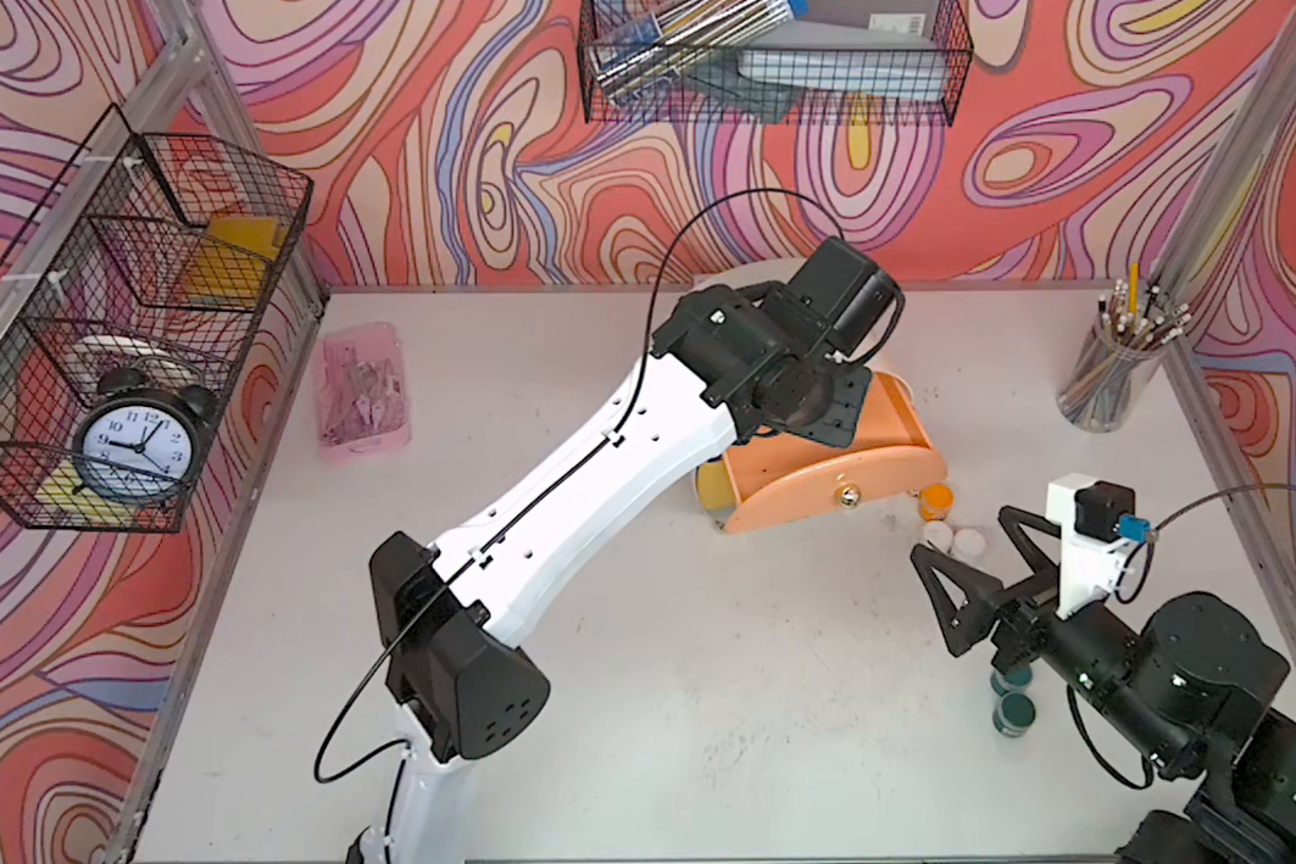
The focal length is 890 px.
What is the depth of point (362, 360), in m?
1.136
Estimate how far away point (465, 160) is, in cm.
111.2
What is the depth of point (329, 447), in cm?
105.3
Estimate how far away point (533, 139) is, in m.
1.094
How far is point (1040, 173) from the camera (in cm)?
113.4
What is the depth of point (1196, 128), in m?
1.085
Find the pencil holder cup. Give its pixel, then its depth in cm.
(1134, 323), 96.9 cm
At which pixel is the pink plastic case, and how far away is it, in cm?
(360, 396), 109.1 cm
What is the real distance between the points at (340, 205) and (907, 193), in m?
0.733
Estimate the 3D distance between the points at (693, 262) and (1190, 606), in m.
0.827
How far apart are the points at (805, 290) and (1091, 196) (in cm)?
75.3
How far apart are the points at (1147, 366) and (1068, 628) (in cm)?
51.5
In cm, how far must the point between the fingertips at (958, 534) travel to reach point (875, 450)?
10.1
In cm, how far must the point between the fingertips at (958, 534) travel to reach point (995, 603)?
10.6
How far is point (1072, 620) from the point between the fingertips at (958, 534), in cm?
11.2
